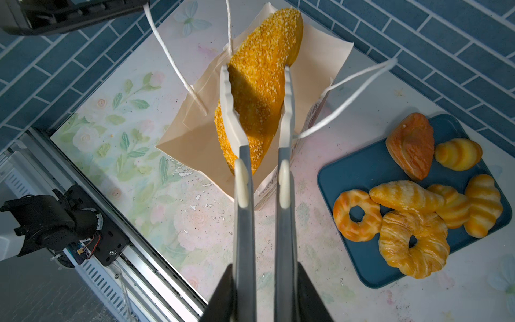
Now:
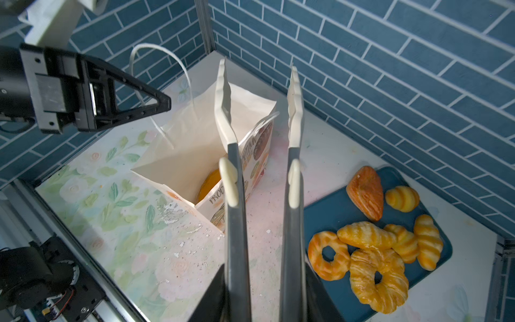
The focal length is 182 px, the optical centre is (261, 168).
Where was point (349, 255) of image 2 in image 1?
[381, 217]
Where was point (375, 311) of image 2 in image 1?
[404, 275]
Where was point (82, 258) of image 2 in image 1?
[104, 206]
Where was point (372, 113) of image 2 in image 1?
[437, 39]
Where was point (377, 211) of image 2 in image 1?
[422, 168]
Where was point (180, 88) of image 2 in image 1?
[184, 16]
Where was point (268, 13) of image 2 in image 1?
out of view
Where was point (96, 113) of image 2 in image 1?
moved
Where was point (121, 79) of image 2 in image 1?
moved
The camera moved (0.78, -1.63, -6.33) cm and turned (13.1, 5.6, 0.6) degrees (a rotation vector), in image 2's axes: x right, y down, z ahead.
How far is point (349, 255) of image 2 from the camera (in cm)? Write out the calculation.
In image 1: (381, 217)
Lens distortion: small, but non-square pixels can throw off triangulation
Depth by eye ~ 46.1 cm
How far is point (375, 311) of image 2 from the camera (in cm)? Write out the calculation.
In image 1: (404, 275)
Lens distortion: small, but non-square pixels can throw off triangulation
Depth by eye ~ 42.9 cm
